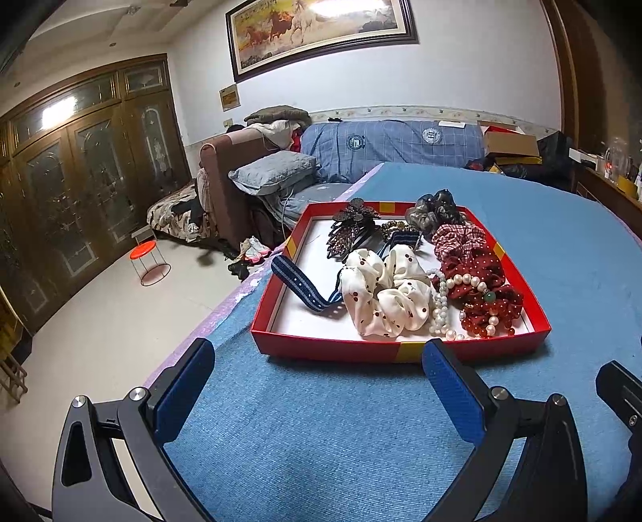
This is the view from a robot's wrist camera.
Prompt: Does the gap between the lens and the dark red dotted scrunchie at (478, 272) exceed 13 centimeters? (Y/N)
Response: Y

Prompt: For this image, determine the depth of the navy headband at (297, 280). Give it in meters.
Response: 0.229 meters

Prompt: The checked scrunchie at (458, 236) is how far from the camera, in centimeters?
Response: 25.7 centimeters

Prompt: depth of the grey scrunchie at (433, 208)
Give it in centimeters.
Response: 30.9 centimeters

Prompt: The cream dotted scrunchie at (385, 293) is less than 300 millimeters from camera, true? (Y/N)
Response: Y

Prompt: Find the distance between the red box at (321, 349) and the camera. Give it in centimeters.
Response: 17.9 centimeters

